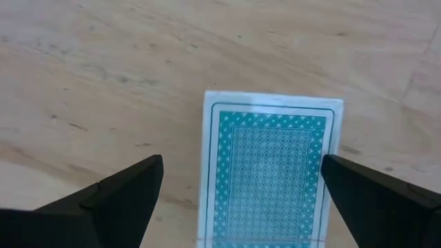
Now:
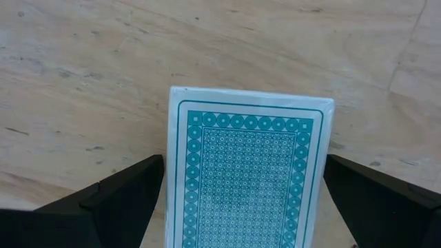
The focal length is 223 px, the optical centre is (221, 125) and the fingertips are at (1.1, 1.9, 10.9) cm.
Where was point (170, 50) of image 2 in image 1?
[214, 62]
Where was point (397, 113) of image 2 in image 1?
[409, 124]
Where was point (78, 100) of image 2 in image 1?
[132, 102]
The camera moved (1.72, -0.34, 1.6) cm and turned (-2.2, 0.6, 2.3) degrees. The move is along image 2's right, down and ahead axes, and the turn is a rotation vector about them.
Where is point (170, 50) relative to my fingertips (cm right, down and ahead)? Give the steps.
Match in image 1: (214, 62)
Lens distortion: small
Corrected for the turn = (214, 62) rotated by (2.2, -0.6, -2.3) degrees = (209, 53)
Disparity in x = 209 - 170 = 39 px
Pixels from centre = 209 - 221 = -12 px
Depth = (focal length · move right - pixels from centre · move ahead) / disparity = (223 · 1.72 - (-12) · 1.6) / 39 = (383.56 - (-19.2)) / 39 = 402.76 / 39 = 10.3 cm
Right of the camera = (x - centre x) · depth / focal length = (170 - 221) · 10.3 / 223 = -2.4 cm
Down from the camera = (y - centre y) · depth / focal length = (50 - 125) · 10.3 / 223 = -3.5 cm
Offset = (right, down, depth) - fingertips = (-2.4, -3.5, 10.3) - (1.1, 1.9, 10.9) = (-3.5, -5.4, -0.6) cm
Between the fingers? no
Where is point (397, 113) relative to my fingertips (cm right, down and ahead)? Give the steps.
Match in image 1: (409, 124)
Lens distortion: small
Corrected for the turn = (409, 124) rotated by (2.2, -0.6, -2.3) degrees = (405, 108)
Disparity in x = 405 - 397 = 8 px, too small to triangulate
Estimated depth ≈ 11.0 cm
Right of the camera = (x - centre x) · depth / focal length = (397 - 221) · 11.0 / 223 = 8.7 cm
Down from the camera = (y - centre y) · depth / focal length = (113 - 125) · 11.0 / 223 = -0.6 cm
Offset = (right, down, depth) - fingertips = (8.7, -0.6, 11.0) - (1.1, 1.9, 10.9) = (7.6, -2.5, 0.1) cm
Between the fingers? no
